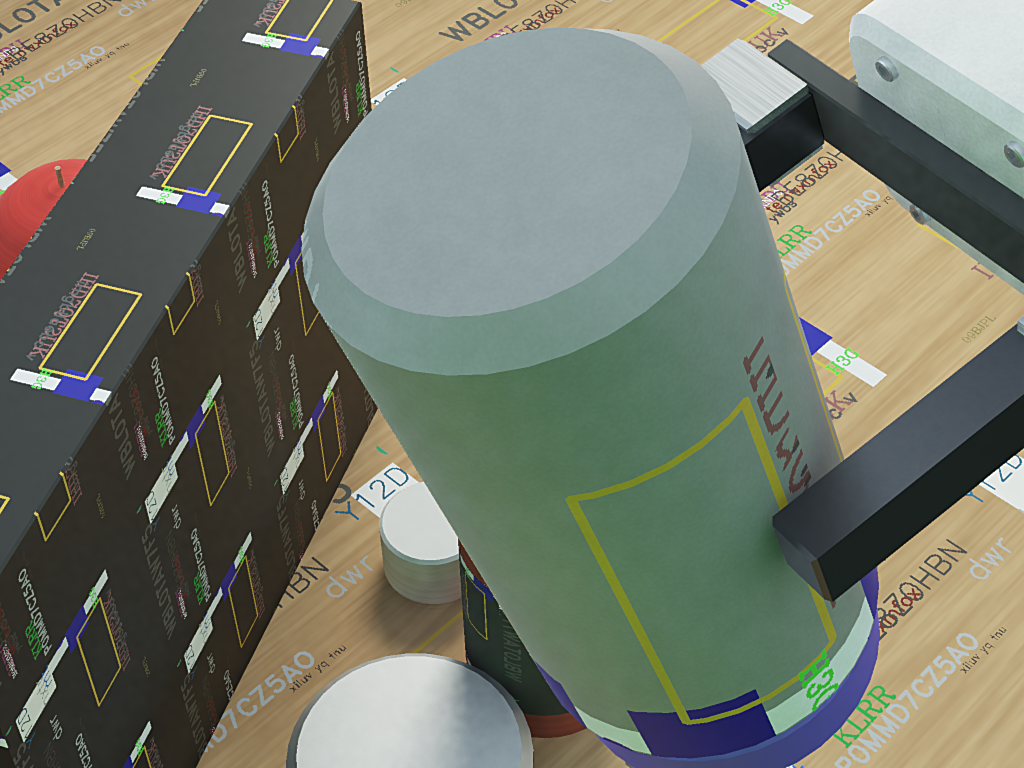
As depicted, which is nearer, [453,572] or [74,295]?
[74,295]

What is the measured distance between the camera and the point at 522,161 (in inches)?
11.52

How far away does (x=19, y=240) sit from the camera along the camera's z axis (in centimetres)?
79.6

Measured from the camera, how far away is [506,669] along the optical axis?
0.68 metres

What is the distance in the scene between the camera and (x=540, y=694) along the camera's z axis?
0.68 metres

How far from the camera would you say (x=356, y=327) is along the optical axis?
0.29 metres

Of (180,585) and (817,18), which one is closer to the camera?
(180,585)

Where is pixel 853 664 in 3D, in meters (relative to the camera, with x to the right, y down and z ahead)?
(0.065, 0.053, 0.368)

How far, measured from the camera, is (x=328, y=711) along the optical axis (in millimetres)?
673

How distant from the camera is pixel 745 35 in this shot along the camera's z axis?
0.98m

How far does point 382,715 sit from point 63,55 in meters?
0.46

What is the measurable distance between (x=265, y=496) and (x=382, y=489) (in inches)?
3.49

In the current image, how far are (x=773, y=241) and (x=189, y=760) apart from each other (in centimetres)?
44.2

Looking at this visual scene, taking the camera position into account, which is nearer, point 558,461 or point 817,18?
point 558,461

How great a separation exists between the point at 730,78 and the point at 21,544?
0.819ft

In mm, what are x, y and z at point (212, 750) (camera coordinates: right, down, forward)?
(-109, 133, 704)

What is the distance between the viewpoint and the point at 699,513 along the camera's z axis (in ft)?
1.02
